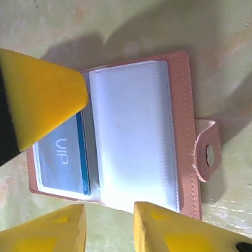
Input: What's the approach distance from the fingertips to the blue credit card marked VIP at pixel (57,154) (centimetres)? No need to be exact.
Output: 12 cm
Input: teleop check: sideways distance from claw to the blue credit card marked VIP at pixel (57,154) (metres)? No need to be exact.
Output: 0.04 m to the left
